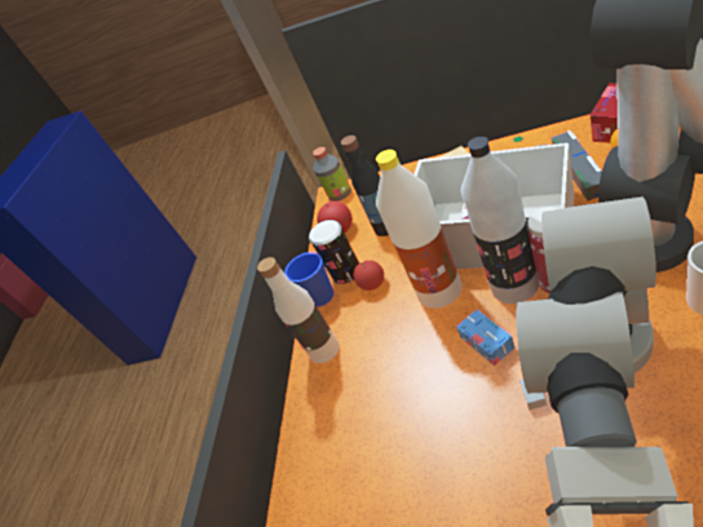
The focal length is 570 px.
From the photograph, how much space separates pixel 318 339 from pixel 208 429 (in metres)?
0.230

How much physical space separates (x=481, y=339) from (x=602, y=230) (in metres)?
0.352

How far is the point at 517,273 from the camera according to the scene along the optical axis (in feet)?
2.993

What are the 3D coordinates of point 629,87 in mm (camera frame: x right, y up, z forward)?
(381, 242, 733)

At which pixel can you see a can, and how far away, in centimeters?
(335, 251), 110.1 centimeters

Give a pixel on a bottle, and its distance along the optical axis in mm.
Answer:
(331,176), 1334 mm

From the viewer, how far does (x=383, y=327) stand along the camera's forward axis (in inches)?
41.04

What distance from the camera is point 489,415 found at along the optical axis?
2.747ft

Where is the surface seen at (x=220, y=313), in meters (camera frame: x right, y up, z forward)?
(-0.598, -0.231, 2.728)

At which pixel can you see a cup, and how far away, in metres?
(315, 282), 1.093 metres

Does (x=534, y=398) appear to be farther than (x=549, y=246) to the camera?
Yes

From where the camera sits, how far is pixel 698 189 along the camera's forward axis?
983 millimetres

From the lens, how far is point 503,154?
1.082 m

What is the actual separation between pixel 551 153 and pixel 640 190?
259 mm

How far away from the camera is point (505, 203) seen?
2.683ft

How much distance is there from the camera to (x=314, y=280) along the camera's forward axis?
108.9 centimetres

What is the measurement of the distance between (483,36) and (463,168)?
0.540 m

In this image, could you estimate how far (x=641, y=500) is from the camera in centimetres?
49.8
